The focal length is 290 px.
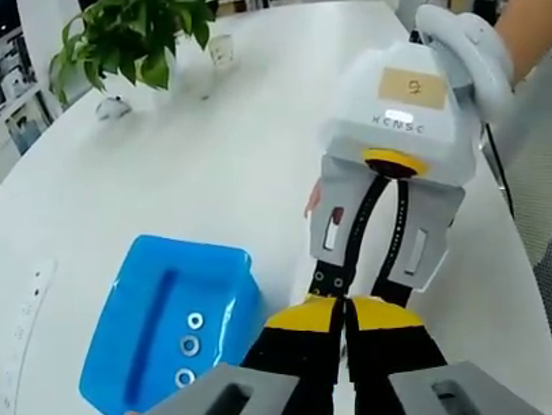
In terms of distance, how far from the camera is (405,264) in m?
0.15

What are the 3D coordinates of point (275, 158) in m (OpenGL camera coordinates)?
(-0.001, 0.064, -0.374)

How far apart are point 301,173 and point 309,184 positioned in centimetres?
2.3

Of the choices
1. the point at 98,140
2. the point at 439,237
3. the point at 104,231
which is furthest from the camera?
the point at 98,140

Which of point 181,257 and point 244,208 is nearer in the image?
point 181,257

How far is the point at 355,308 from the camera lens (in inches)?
4.24

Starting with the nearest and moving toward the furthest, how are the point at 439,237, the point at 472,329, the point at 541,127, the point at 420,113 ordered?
1. the point at 420,113
2. the point at 439,237
3. the point at 472,329
4. the point at 541,127

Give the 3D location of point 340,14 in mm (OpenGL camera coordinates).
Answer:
(240, 817, -993)

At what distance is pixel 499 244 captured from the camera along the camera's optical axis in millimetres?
215

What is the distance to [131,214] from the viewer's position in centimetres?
35.8

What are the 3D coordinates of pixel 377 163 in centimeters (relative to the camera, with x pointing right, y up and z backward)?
(4.0, 1.7, -10.7)

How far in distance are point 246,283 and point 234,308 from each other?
0.03 meters

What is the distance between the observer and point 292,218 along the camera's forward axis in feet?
0.99

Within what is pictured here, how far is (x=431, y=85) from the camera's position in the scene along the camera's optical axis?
0.287ft

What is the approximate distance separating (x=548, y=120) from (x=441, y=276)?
225 millimetres

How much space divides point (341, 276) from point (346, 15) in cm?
116.4

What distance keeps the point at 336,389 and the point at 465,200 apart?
9.13 inches

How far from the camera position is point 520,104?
0.781 ft

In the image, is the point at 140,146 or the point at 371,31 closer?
the point at 140,146

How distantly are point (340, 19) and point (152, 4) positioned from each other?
80.3 cm

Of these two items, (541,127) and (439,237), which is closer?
(439,237)

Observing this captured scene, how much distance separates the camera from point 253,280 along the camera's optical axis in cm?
23.5

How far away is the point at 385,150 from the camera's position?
0.324ft
